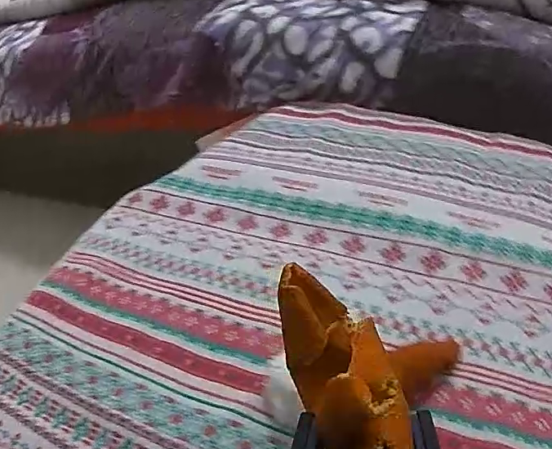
Distance of the orange peel at x=346, y=394 from the lens?
A) 98 mm B) 384 mm C) 760 mm D) 194 mm
A
What's the 3D distance the orange peel at x=346, y=394 to the spot at pixel x=159, y=382?
A) 147 mm B) 206 mm
B
Quick one: the spot at pixel x=307, y=226 or the spot at pixel x=159, y=382, which is farther out from the camera?
A) the spot at pixel x=159, y=382 B) the spot at pixel x=307, y=226
B
How far does the spot at pixel x=392, y=29 lie from the point of view of this shot?
A) 514 mm B) 287 mm C) 921 mm D) 1650 mm
A
depth from camera for the spot at pixel x=46, y=445
A) 408 mm B) 252 mm C) 662 mm
B
Estimate the distance between the camera and the spot at pixel x=64, y=56.
A) 453 mm B) 717 mm
B
